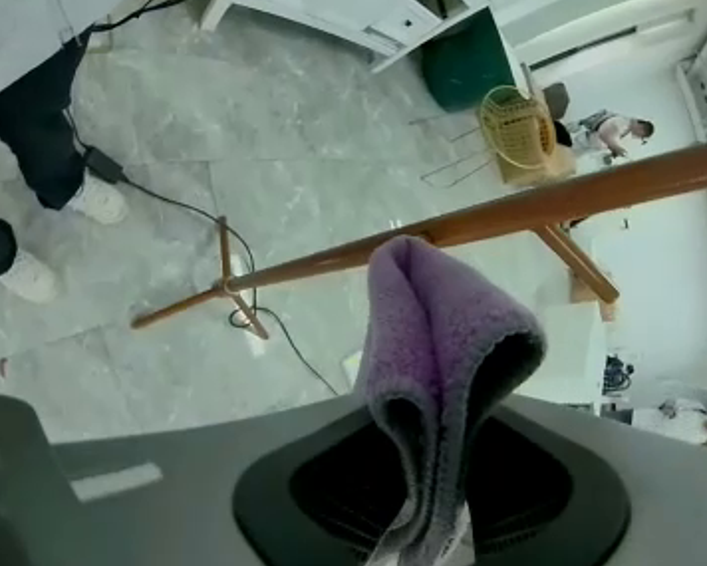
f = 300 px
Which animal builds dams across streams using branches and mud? Beavers build dams from branches and mud.
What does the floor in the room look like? The floor is made of glossy, pale grey tiles with a marble-like pattern.
For my depth test, please say which of the spot at [517, 138] and the pole seen at [600, 201] is the farther object. Answer in a sentence. It would be the spot at [517, 138].
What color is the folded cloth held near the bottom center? The cloth is purple.
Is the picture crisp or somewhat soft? The picture is somewhat soft, with little fine detail in the background.
